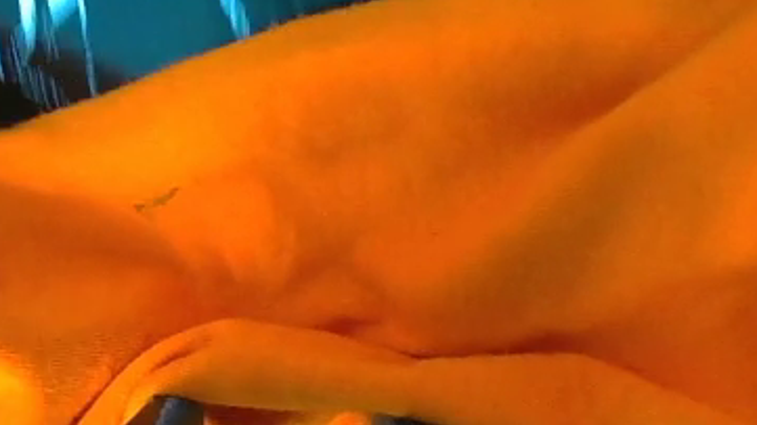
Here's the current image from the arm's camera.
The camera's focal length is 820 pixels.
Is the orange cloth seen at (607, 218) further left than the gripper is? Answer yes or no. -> No.
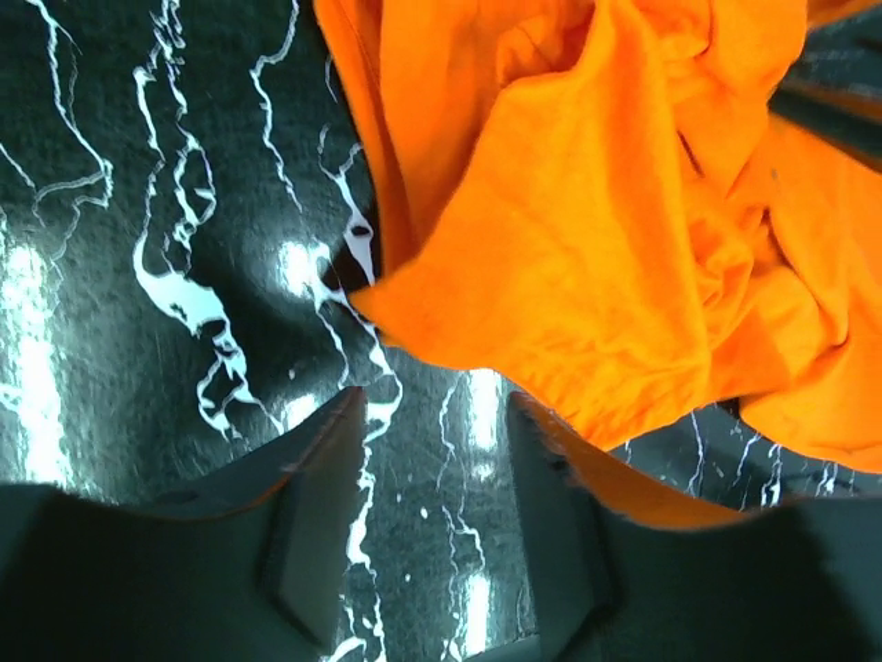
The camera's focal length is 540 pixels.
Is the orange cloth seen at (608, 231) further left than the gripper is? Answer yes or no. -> No.
